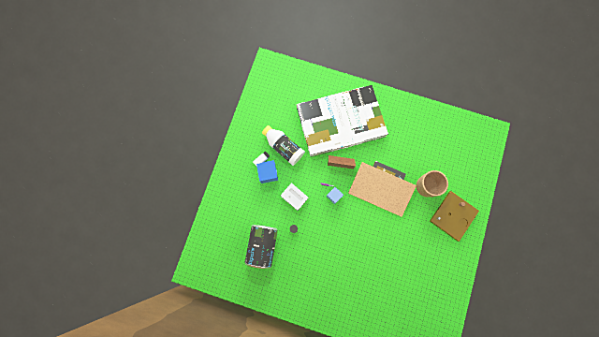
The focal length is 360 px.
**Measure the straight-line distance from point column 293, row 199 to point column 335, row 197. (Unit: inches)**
Approximately 4.7 in

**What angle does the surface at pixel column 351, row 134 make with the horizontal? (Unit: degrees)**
Approximately 0°

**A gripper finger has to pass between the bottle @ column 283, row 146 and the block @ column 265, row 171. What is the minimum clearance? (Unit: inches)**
Approximately 1.1 in

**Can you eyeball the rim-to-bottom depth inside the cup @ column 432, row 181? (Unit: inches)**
Approximately 2.5 in

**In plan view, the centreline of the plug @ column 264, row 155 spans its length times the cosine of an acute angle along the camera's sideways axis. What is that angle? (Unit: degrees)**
Approximately 42°

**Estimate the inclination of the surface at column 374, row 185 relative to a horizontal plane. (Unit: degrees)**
Approximately 15°

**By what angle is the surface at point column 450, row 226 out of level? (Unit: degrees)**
Approximately 0°

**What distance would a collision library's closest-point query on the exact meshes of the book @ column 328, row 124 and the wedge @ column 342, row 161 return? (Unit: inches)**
Approximately 0.3 in

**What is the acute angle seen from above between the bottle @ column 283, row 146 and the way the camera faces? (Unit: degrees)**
Approximately 48°

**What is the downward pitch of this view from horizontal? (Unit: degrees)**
Approximately 79°

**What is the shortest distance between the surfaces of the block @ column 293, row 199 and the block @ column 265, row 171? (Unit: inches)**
Approximately 1.5 in

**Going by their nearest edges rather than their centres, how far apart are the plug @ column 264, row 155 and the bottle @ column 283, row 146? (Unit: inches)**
Approximately 0.9 in

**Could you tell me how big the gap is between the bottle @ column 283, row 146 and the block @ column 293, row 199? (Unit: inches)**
Approximately 2.0 in

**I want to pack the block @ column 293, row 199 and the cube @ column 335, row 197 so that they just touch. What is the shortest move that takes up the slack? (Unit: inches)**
Approximately 2.1 in

